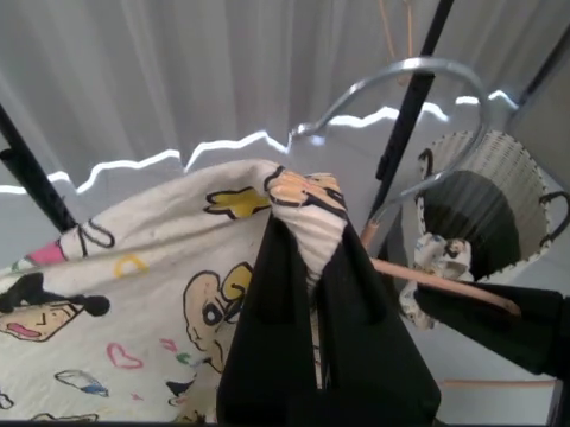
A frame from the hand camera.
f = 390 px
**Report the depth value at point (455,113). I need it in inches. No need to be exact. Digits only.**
71

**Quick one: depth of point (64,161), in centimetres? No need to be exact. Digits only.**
137

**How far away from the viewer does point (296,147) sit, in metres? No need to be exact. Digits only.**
1.64

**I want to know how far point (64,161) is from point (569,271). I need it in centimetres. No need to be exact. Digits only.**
181

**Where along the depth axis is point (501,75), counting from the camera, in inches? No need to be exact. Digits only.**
70

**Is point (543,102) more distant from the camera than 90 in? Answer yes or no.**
no

